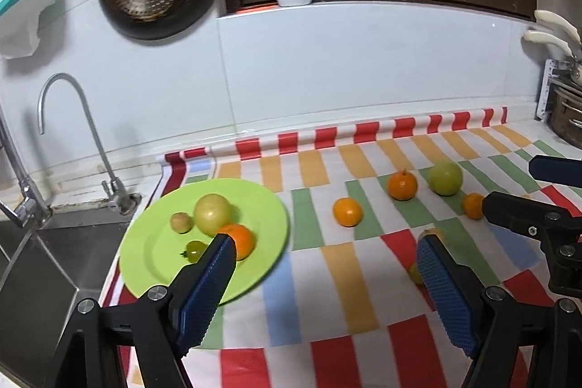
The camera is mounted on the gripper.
Is the right half of the image free of the green apple @ (445,176)?
1: yes 2: no
2
Which way would a fan aimed from the tap @ (122,202) at the small orange @ (348,212) push the air, right or left as seen by the camera?
1: right 2: left
1
If the goal is to get the green apple @ (445,176) farther from the photo's vertical midline, should I tap its right or left side?
1: right 2: left
2
So that the arms' paths don't cross, which object should the right-hand arm in the image handle, the tap @ (122,202) or the small orange @ (348,212)?
1: the tap 2: the small orange
2
